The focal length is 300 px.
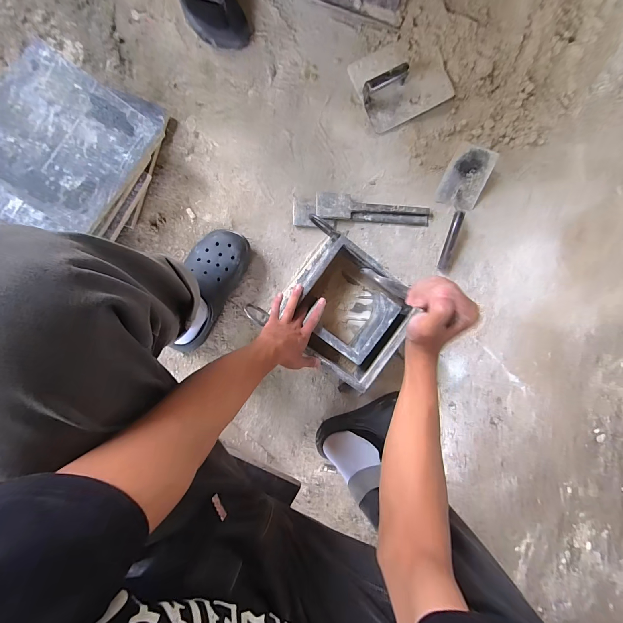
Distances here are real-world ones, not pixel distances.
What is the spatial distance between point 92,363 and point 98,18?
0.834 metres

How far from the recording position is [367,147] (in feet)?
2.349

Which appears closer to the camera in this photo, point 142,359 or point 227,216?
point 142,359

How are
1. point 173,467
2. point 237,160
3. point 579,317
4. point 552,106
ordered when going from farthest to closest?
point 579,317, point 552,106, point 237,160, point 173,467

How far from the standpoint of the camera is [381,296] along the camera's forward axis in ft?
2.019

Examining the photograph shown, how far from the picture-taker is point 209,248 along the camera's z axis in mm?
618

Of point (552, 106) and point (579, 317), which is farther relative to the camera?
point (579, 317)

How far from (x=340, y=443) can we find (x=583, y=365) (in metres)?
0.724

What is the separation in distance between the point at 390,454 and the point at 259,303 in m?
0.431

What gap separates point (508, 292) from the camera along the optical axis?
772mm

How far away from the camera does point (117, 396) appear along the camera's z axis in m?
0.221

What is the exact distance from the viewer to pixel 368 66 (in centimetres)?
69.2

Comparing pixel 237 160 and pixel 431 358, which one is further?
pixel 237 160

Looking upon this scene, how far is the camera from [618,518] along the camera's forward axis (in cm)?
94.0

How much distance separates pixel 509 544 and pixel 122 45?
1565 mm

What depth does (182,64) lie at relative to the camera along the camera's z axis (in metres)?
0.651

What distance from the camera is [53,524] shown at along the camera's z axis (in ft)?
0.530

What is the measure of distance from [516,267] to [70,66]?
1.035 m

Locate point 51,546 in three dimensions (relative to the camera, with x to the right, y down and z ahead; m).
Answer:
(-0.132, 0.119, 0.154)

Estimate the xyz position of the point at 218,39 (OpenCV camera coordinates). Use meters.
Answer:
(-0.198, -0.580, 0.646)

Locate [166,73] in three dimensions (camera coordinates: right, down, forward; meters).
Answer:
(-0.310, -0.509, 0.647)

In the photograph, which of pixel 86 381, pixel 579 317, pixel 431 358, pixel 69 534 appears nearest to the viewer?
pixel 69 534

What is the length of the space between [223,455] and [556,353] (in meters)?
0.876
